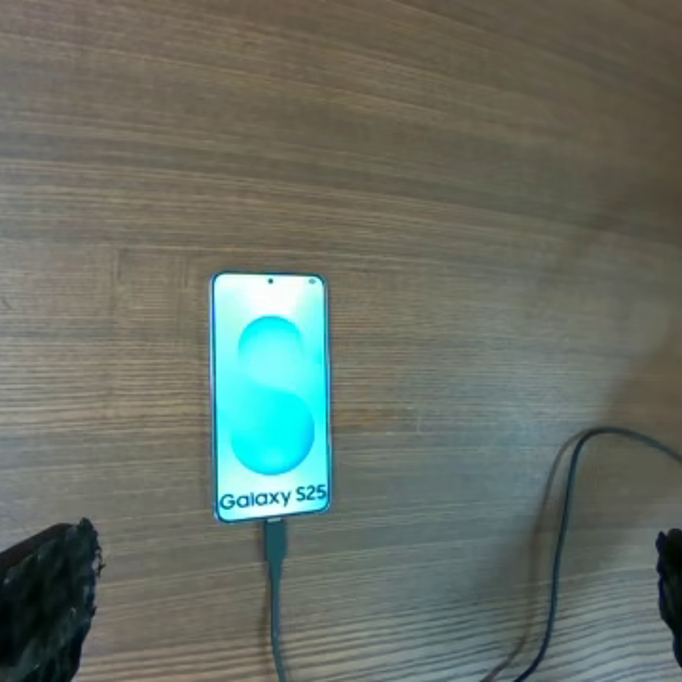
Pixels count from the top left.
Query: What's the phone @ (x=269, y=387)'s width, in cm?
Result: About 6.9 centimetres, judging by the image.
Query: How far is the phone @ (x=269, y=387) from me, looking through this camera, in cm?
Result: 36.8 centimetres.
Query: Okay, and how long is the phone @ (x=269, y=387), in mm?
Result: close to 143 millimetres
